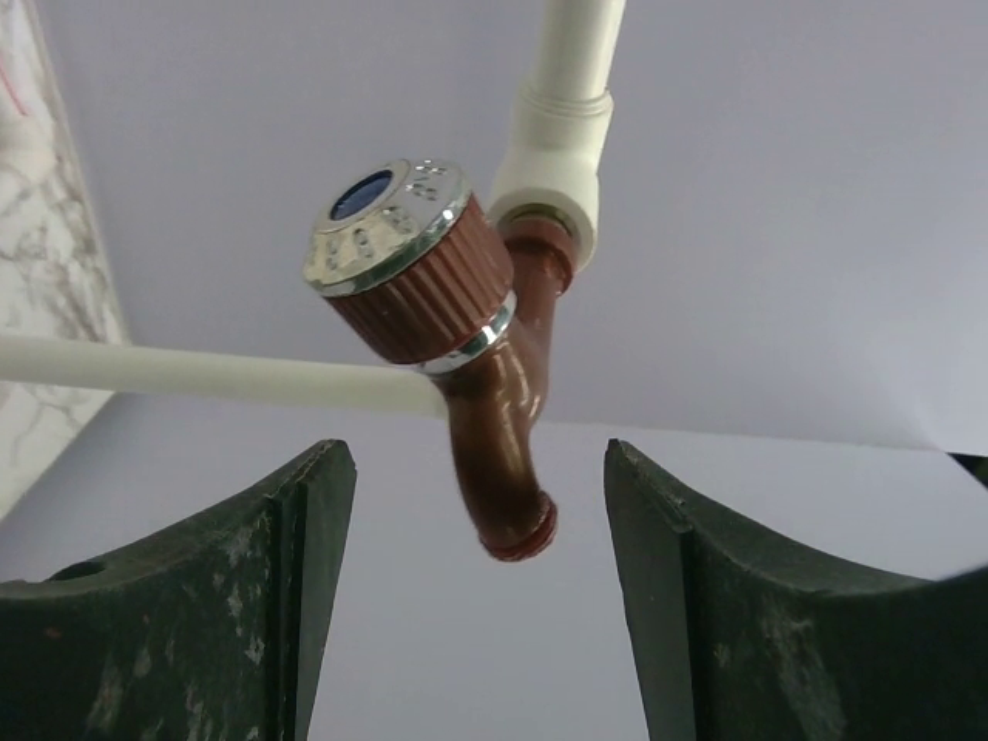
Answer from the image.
Taking the copper faucet seen at (451, 294) as the fixed target, in which direction, right or left, must the white pipe seen at (70, 363) travel within the frame? -> right
Does moving the copper faucet seen at (451, 294) to where the white pipe seen at (70, 363) is mean moving it farther from the camera or closer to the camera? -> farther
